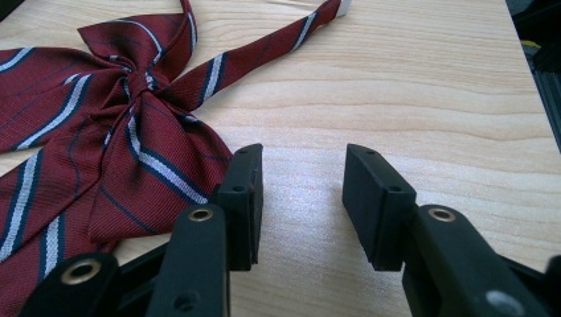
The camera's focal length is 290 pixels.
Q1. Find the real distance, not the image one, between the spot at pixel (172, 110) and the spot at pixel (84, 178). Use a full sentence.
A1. In the real scene, the spot at pixel (172, 110) and the spot at pixel (84, 178) are separated by 4.4 centimeters, point to point.

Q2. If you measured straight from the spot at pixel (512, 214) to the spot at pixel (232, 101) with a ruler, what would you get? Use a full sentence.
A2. distance from the spot at pixel (512, 214) to the spot at pixel (232, 101) is roughly 12.4 centimeters

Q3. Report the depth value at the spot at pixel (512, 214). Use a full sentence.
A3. Measured from the camera, the spot at pixel (512, 214) is 10.8 centimeters away.

